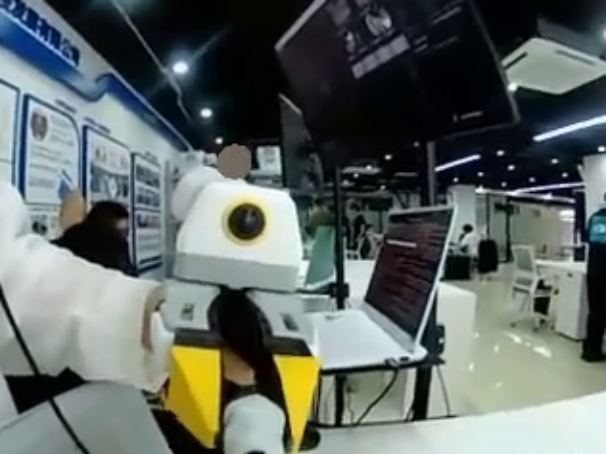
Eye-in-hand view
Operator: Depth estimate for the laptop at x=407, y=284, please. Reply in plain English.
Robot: I'd estimate 0.72 m.
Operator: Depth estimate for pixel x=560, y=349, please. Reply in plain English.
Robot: I'd estimate 3.22 m.
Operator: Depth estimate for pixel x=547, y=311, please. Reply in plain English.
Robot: I'd estimate 3.97 m.
